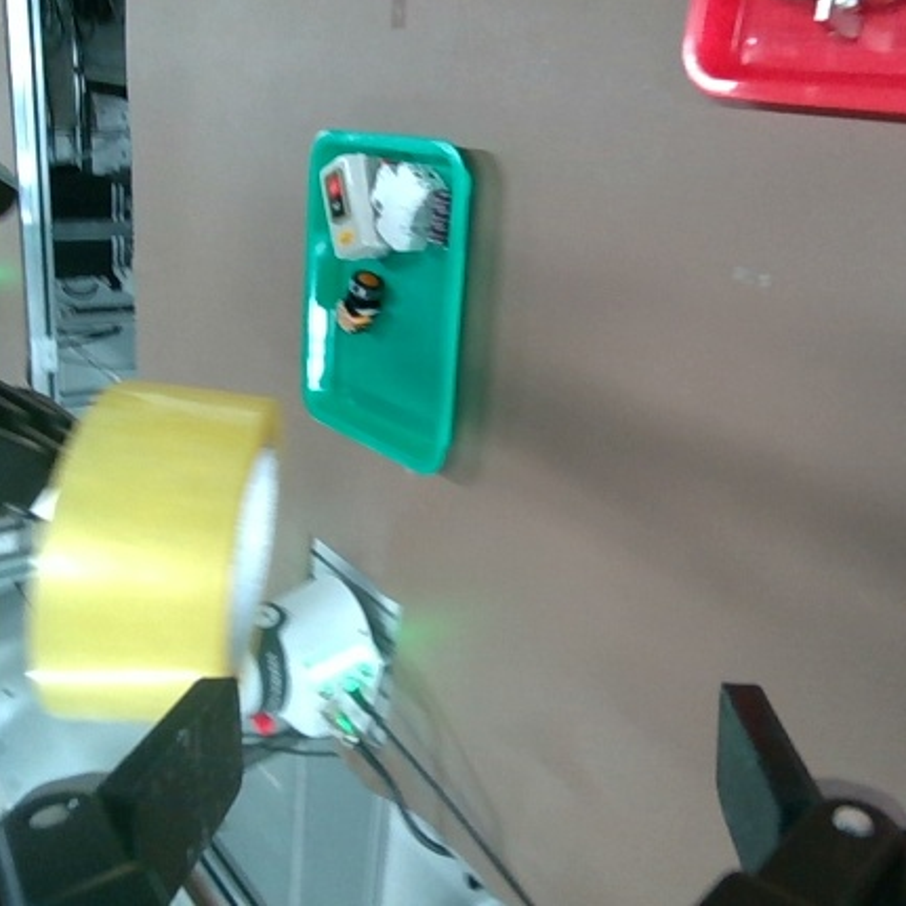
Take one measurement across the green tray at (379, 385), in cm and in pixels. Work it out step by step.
Actual span: about 33.4 cm
Opposite edges: (374, 448), (392, 135)
Span in the image = sqrt((392 - 374)^2 + (448 - 135)^2) = 314 px
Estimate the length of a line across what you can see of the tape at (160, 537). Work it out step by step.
Actual span: about 9.8 cm
Opposite edges: (135, 716), (172, 386)
Span in the image = sqrt((172 - 135)^2 + (716 - 386)^2) = 332 px
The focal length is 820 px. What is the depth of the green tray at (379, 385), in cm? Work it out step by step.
Depth = focal length * actual span / span in the image = 820 * 33.4 / 314 = 87.2 cm
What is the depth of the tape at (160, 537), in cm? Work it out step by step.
Depth = focal length * actual span / span in the image = 820 * 9.8 / 332 = 24.2 cm
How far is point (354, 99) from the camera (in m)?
0.89
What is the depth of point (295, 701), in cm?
95.2
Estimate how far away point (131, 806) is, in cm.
11.2
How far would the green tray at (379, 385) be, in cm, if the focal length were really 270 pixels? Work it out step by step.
Depth = focal length * actual span / span in the image = 270 * 33.4 / 314 = 28.7 cm
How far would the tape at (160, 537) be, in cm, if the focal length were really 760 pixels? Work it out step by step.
Depth = focal length * actual span / span in the image = 760 * 9.8 / 332 = 22.4 cm
